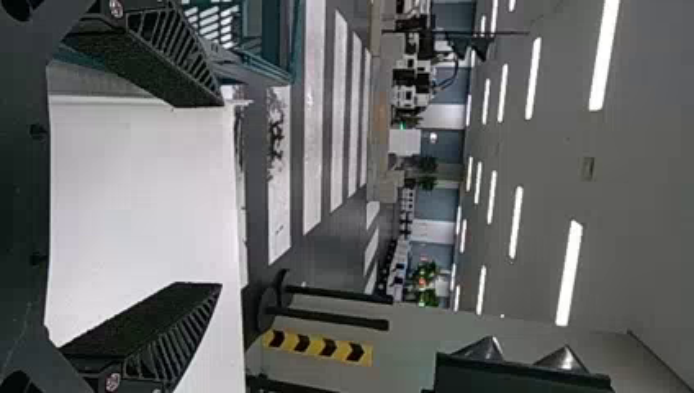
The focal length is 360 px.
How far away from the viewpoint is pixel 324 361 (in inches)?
95.99

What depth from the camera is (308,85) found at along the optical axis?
3128mm

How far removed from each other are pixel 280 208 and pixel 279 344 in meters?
0.975

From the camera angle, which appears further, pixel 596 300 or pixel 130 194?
pixel 596 300

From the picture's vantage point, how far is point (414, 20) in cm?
786.8

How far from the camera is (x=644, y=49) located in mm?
2808

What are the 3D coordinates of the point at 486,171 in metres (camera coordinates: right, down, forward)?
(3.624, -0.615, 9.192)

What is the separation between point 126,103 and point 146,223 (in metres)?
0.134

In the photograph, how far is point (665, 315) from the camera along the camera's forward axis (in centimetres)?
234.2

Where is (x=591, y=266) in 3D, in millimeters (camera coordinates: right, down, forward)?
(2337, 683, 3364)

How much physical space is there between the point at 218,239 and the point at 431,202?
1236.3 cm

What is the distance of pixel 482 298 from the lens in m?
8.326

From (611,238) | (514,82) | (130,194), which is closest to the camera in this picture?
(130,194)

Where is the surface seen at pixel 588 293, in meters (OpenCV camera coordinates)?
(2.305, 0.949, 3.363)

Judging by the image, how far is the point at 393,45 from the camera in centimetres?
629.1

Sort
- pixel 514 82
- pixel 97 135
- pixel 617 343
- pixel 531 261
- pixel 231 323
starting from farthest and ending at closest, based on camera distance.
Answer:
pixel 514 82
pixel 531 261
pixel 617 343
pixel 231 323
pixel 97 135

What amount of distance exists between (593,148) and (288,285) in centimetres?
322.5

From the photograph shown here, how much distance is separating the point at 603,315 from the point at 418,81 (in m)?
7.365

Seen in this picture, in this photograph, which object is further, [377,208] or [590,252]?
[377,208]

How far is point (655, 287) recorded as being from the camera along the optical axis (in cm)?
245.8

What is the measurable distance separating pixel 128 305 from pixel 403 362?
7.357ft

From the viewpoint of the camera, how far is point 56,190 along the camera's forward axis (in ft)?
0.995
